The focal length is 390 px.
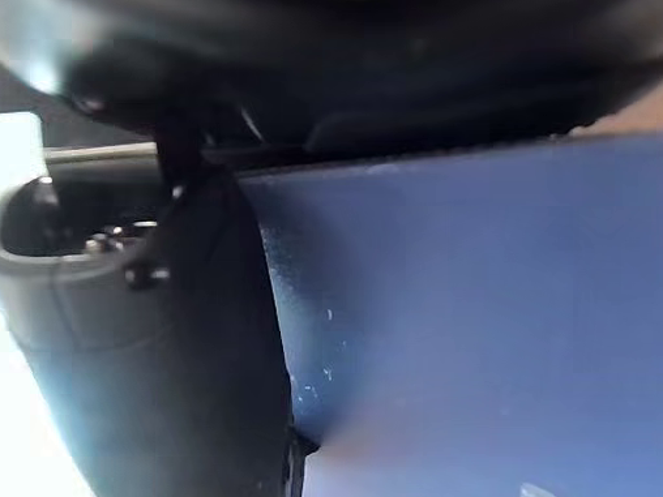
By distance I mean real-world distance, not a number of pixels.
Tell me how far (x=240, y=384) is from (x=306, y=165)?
39 millimetres

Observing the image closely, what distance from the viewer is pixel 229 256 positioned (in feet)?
0.20

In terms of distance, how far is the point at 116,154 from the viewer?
0.05m

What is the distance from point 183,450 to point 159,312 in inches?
1.00

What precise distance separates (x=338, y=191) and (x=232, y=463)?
50 mm

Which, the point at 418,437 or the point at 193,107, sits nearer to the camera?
the point at 193,107

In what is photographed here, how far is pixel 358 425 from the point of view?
9.9 centimetres

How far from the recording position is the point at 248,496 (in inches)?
2.73

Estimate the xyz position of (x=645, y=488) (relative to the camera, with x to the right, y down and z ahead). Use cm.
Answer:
(4.9, 3.8, 5.9)

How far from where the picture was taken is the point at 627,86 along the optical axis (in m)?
0.05

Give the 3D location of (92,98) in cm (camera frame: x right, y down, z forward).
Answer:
(-3.2, -2.0, 5.4)

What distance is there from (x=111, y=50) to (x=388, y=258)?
0.05 metres

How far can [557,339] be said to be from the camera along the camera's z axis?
6.0 centimetres

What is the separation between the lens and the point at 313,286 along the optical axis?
0.274 ft

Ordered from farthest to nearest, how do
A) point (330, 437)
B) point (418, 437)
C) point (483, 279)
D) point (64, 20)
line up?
point (330, 437) → point (418, 437) → point (483, 279) → point (64, 20)

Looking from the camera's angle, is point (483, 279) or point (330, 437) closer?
point (483, 279)

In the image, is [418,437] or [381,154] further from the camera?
[418,437]

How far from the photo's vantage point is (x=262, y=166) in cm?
7.2

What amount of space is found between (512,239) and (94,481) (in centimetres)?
7.8

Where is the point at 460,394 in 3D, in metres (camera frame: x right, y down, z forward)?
(0.025, 0.029, 0.076)

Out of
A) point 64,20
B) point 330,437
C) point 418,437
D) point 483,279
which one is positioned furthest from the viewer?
point 330,437

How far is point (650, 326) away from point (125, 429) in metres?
0.07

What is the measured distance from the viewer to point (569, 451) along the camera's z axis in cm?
6.5
